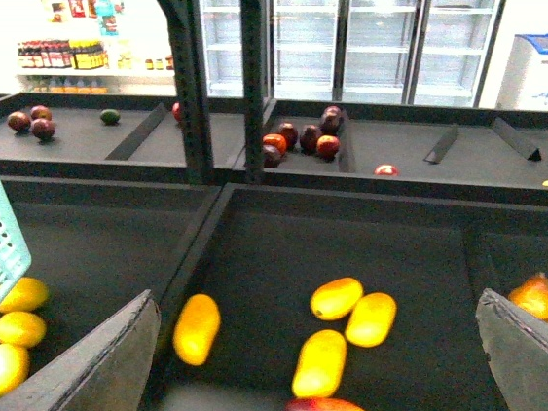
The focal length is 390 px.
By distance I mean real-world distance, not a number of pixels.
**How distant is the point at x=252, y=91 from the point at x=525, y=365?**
The distance separating the point at x=525, y=365 and the point at x=252, y=91 is roughly 35.7 in.

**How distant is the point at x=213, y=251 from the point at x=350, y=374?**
The distance separating the point at x=350, y=374 and the point at x=213, y=251 is roughly 14.6 in.

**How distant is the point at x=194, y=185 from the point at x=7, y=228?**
The distance separating the point at x=7, y=228 and the point at x=194, y=185 is roughly 21.2 in.

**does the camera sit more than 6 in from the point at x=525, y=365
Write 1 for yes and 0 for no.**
0

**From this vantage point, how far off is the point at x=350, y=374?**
The range from the camera to the point at x=350, y=374 is 23.0 in.

